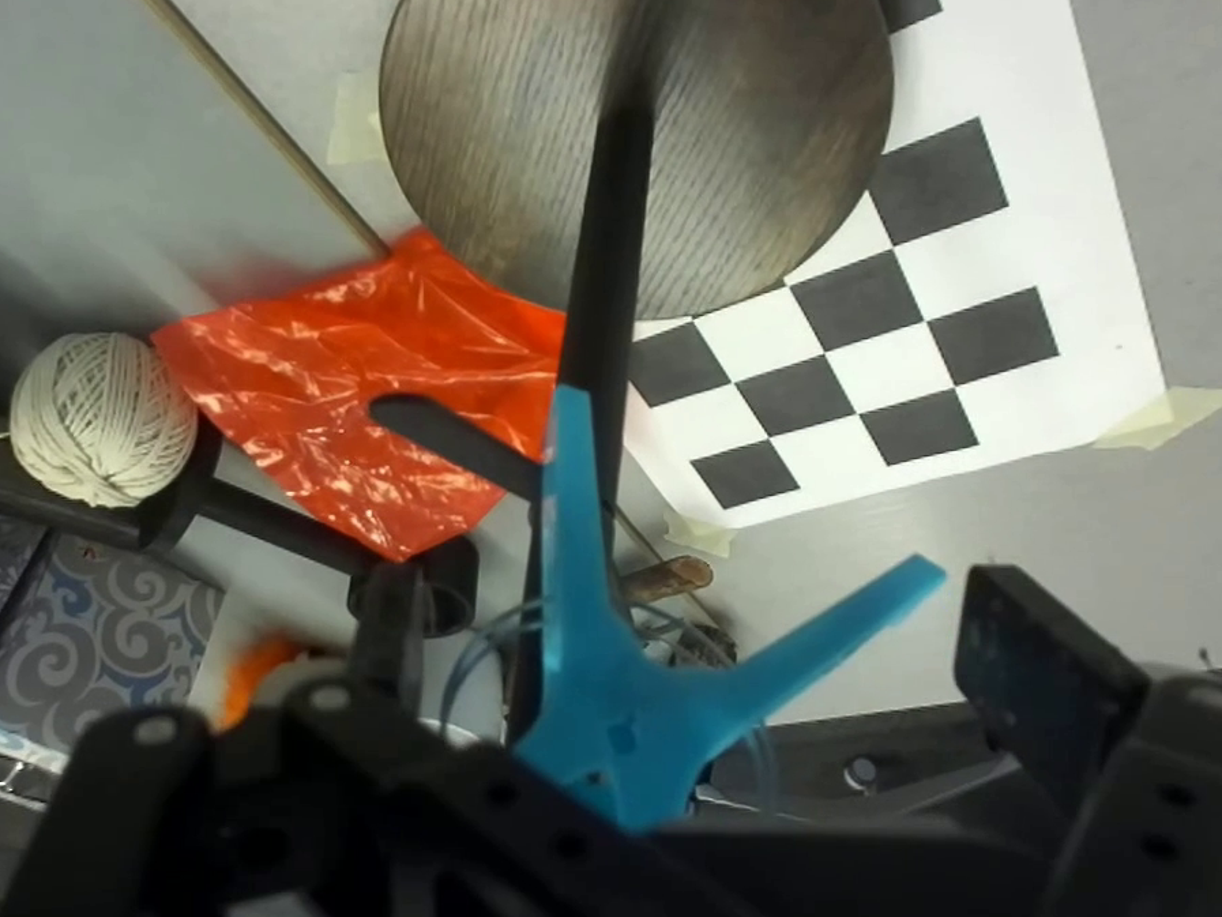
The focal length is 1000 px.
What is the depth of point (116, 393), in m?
0.427
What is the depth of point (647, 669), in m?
0.158
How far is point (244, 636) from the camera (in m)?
0.671
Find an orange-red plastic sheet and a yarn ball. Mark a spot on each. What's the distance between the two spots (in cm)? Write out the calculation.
Orange-red plastic sheet: pixel (399, 329), depth ≈ 40.6 cm
Yarn ball: pixel (102, 417), depth ≈ 42.4 cm
Offset across the image ≈ 13.2 cm
Depth offset = 42.4 - 40.6 = 1.8 cm
Total distance = √(offset across the image² + depth offset²) = √(13.2² + 1.8²) = 13.3 cm
